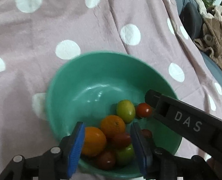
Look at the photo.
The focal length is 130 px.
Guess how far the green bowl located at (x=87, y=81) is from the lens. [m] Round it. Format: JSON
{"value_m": 0.24}

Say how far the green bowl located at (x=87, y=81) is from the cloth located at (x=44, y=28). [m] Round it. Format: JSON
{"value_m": 0.19}

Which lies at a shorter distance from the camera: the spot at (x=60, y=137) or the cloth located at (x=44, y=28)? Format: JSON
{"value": "spot at (x=60, y=137)"}

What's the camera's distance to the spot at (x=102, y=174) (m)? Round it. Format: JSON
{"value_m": 0.11}

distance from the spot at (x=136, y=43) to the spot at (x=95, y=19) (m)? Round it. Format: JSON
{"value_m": 0.14}

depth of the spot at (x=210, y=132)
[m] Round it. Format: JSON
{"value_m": 0.05}

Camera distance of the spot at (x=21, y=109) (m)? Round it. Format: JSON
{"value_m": 0.18}

